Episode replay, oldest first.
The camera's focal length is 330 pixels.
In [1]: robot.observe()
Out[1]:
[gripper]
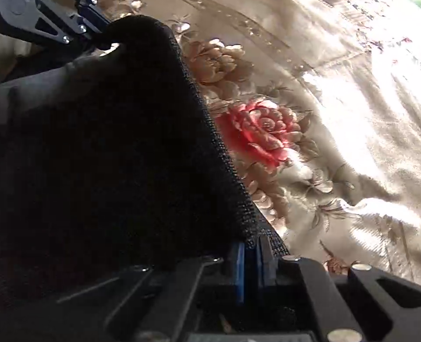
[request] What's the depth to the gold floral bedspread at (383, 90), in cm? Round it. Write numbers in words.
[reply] forty centimetres
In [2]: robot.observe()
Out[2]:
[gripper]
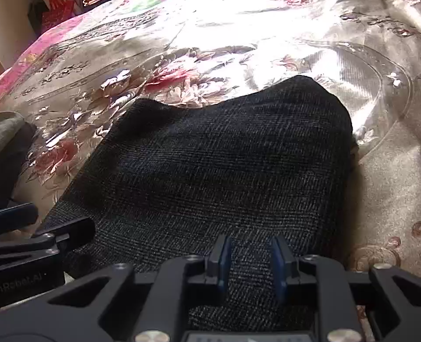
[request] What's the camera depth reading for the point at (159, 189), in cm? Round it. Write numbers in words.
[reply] twenty-five centimetres
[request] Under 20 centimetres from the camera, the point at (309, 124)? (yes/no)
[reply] no
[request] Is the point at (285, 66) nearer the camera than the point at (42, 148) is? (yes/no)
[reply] yes
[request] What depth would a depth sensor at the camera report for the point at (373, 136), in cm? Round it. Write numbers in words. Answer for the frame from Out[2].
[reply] twenty-six centimetres
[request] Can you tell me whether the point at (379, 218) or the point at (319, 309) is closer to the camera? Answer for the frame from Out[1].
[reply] the point at (319, 309)
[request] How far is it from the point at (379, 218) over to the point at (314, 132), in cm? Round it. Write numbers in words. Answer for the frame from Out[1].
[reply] twelve centimetres
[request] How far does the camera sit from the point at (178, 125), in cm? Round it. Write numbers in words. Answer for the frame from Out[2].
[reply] thirty centimetres
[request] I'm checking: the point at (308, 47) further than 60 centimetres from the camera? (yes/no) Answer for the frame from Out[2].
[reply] no
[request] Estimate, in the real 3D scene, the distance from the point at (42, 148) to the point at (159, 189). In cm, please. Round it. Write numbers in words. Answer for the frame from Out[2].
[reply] thirty-one centimetres
